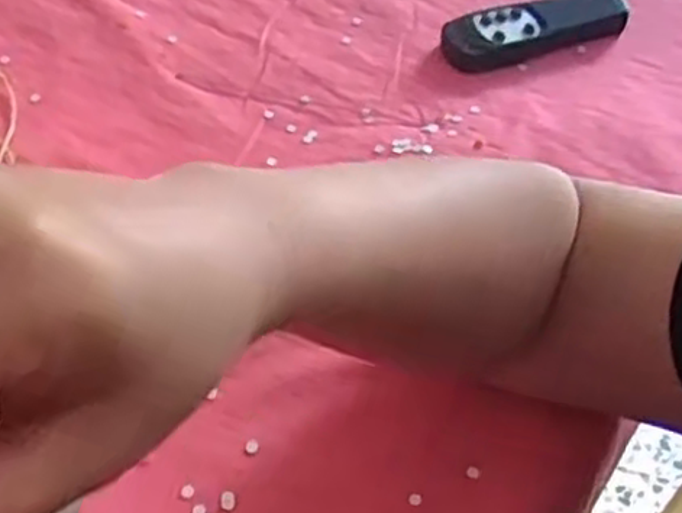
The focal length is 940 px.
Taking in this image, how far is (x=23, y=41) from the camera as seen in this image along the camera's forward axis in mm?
553

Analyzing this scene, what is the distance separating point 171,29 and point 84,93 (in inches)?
2.72

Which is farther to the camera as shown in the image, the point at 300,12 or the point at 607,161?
the point at 300,12

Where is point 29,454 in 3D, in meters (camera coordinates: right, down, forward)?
(-0.059, 0.037, 0.178)

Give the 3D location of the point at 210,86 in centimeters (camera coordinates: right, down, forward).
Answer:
(-7.4, -9.6, 53.3)

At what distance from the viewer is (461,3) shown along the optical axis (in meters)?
0.58

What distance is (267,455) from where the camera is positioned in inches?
15.36

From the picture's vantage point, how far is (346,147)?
1.642 feet

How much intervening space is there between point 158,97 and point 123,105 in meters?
0.02

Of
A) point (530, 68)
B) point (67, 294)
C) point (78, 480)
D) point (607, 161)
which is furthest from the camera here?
point (530, 68)

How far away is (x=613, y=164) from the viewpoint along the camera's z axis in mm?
494

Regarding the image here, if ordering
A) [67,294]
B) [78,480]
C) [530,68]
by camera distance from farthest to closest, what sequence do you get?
[530,68] > [78,480] > [67,294]

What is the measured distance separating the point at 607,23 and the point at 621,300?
10.33 inches

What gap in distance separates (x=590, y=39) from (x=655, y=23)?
0.05 meters

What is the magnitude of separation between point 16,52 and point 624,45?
1.180 ft

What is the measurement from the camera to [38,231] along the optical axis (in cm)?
16.2

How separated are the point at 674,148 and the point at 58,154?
329 mm

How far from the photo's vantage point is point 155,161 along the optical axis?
495 millimetres

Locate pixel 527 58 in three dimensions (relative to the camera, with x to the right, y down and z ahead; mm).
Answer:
(110, -116, 550)

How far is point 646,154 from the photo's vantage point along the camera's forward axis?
502 millimetres

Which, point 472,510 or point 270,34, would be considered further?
point 270,34

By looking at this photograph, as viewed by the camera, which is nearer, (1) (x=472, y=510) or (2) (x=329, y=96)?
(1) (x=472, y=510)

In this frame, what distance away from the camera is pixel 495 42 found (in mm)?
547
